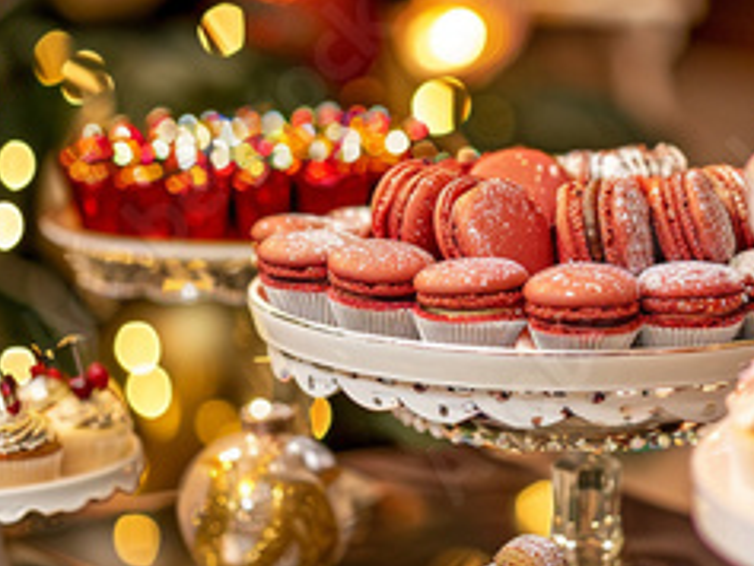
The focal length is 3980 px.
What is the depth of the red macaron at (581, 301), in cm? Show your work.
Edge pixels: (524, 306), (640, 306)
Real span ≈ 4.7 cm
Span in pixels = 640 − 524 = 116 px
Depth = focal length × real span ÷ span in pixels = 3980 × 4.7 ÷ 116 = 161.3 cm
